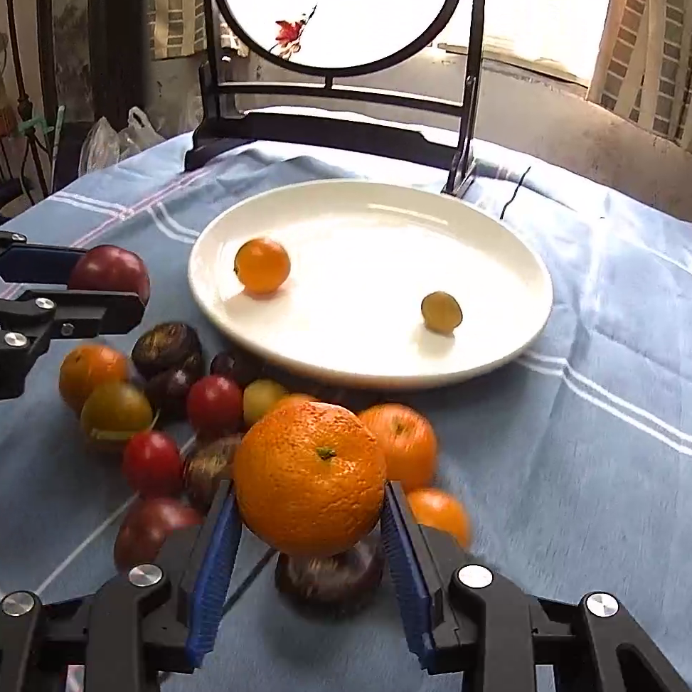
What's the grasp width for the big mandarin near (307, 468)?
Around 4.0 cm
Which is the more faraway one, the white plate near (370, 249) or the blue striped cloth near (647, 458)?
The white plate
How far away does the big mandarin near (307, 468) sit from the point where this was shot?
Around 10.7 cm
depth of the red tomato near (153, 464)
Around 18.6 cm
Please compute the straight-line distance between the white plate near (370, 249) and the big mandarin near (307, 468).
Around 27.2 cm
